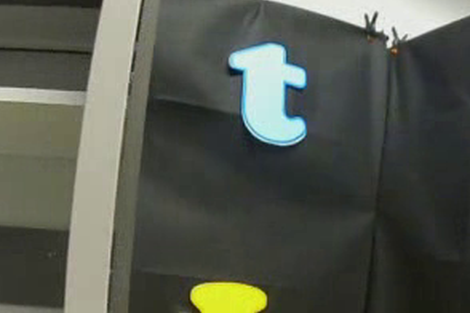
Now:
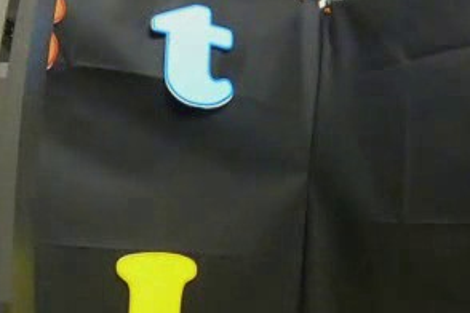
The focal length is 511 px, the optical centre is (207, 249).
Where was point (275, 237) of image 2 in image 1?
[343, 270]
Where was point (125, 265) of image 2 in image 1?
[199, 294]
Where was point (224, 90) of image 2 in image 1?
[298, 128]
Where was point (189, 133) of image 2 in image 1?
[263, 169]
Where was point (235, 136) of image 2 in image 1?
[307, 173]
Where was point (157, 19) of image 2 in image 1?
[235, 57]
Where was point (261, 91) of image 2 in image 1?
[332, 130]
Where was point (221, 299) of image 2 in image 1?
out of view
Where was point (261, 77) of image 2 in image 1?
[332, 116]
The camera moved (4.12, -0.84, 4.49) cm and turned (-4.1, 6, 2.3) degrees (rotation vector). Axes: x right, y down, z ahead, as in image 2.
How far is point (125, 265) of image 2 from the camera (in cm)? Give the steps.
Same point in image 1: (199, 294)
Lens distortion: too large to triangulate
Estimated depth ~ 104.7 cm
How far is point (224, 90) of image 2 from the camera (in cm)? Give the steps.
Same point in image 1: (298, 128)
Lens distortion: too large to triangulate
Estimated depth ~ 110.4 cm
